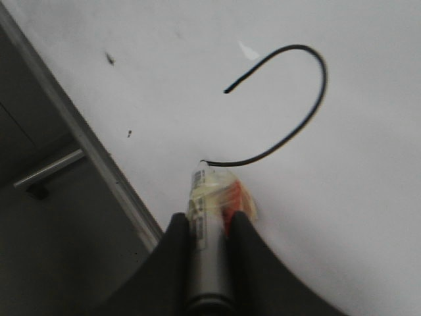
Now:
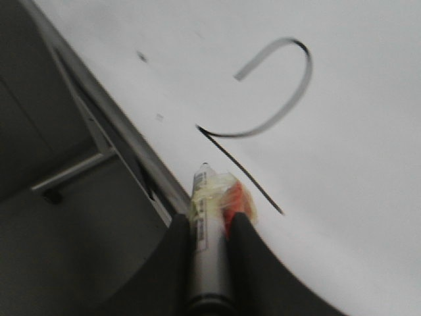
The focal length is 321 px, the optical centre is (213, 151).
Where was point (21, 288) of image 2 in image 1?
[7, 289]
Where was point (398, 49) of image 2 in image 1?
out of view
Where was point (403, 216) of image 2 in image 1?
out of view
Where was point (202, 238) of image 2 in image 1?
moved
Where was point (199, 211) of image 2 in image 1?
moved
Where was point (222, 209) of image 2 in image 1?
moved
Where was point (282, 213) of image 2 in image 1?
hidden
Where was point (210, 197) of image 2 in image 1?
moved
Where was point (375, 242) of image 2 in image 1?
out of view
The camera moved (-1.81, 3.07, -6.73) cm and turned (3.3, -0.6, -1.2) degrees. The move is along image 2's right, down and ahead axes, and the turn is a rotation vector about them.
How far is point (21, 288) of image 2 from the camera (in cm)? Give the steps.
In image 1: (7, 289)
Lens distortion: small
With the camera's turn undone = (7, 289) rotated by (-3.3, 0.6, 1.2) degrees = (3, 306)
Parallax in x = 3 - 21 = -18 px
Pixels from centre = 3 - 213 = -210 px
Depth = (focal length · move right - pixels from centre · move ahead) / parallax = (321 · (-1.81) - (-210) · (-6.73)) / (-18) = (-581.01 - 1413.3) / (-18) = -1994.31 / (-18) = 110.8 cm
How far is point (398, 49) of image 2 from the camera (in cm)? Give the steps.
In image 1: out of view, so can't triangulate
Depth by eye ≈ 19.5 cm
